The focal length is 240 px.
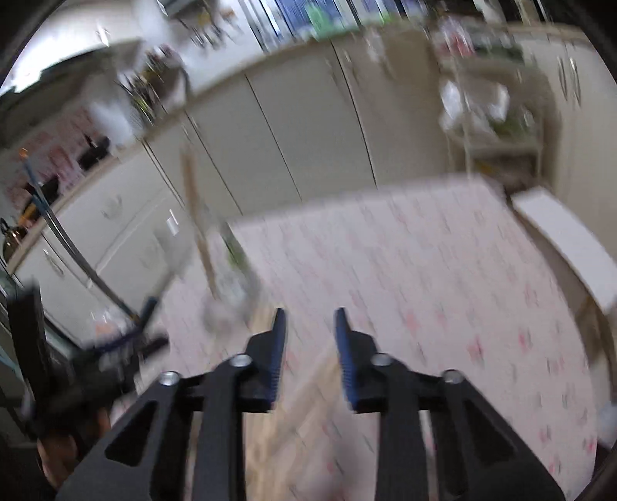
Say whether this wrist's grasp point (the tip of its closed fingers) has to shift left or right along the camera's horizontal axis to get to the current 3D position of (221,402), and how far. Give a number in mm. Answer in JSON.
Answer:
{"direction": "left", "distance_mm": 27}

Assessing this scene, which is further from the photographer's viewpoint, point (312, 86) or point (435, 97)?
point (312, 86)

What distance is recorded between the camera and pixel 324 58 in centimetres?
65.3

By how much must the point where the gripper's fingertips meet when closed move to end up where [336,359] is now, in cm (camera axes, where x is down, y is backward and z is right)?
(5.0, -5.9, 2.1)

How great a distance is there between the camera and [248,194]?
47.92 inches

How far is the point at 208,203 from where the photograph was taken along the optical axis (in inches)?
51.51

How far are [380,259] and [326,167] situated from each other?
87.8 cm

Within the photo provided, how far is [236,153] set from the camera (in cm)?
103.9

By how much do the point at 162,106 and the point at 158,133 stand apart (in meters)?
0.508

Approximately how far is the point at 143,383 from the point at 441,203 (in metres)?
0.463

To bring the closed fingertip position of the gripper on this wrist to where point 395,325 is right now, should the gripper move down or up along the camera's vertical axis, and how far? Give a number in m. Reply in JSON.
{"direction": "down", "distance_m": 0.022}

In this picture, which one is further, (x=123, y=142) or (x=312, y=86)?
(x=123, y=142)

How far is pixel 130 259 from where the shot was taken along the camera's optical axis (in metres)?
0.967

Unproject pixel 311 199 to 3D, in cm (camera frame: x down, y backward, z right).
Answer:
(-29.9, -117.6, 0.5)

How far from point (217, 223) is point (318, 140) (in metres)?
0.846

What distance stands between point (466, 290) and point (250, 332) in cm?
22.2

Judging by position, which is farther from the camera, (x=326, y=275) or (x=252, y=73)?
(x=252, y=73)

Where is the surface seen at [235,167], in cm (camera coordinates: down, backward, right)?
(-46.0, -110.3, -38.3)

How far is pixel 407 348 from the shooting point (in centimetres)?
17.1

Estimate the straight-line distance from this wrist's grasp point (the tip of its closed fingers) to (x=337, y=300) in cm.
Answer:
10.8

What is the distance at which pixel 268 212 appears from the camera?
4.239 ft

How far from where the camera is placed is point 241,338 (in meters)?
0.238

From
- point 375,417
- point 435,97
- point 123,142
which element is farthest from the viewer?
point 123,142

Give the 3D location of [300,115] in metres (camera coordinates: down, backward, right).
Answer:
(-0.593, -0.857, -0.041)

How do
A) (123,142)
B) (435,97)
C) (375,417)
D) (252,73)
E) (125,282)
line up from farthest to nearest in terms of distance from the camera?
(123,142) → (125,282) → (252,73) → (435,97) → (375,417)

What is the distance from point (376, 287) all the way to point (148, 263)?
1.277m

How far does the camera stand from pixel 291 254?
0.312 meters
